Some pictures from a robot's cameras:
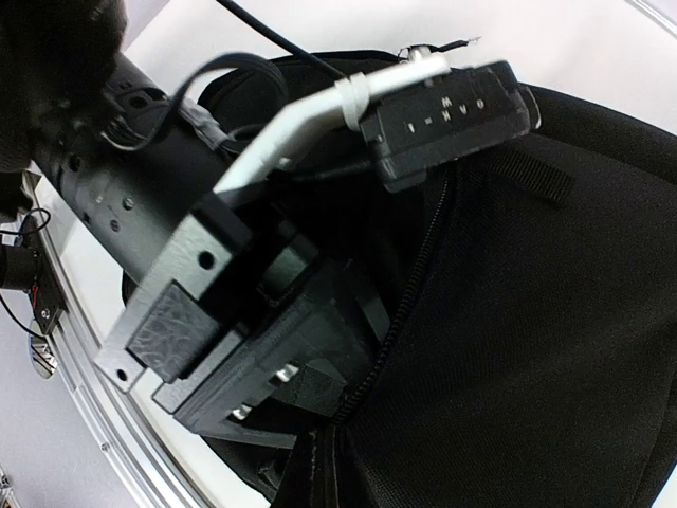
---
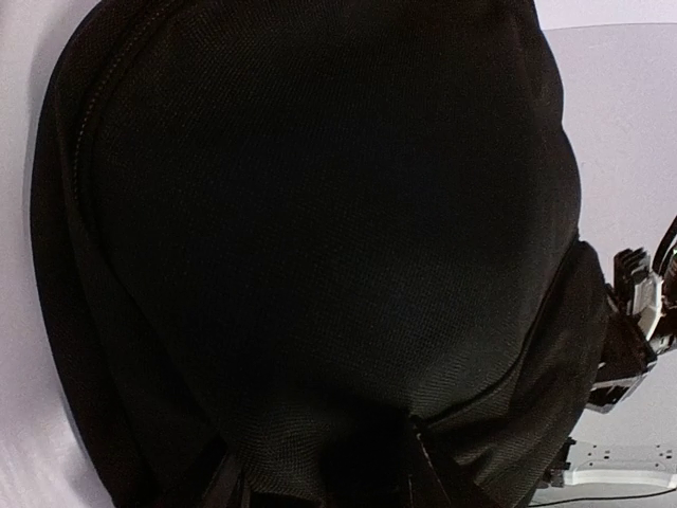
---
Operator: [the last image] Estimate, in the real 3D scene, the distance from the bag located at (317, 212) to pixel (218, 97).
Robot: It's about 3.9 cm.
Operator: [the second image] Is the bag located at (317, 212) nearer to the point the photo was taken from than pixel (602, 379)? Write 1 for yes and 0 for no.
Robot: 1
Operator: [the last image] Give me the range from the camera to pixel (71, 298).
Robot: The camera is 8.9 cm from pixel (71, 298).
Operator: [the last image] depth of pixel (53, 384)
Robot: Close to 9.1 cm.
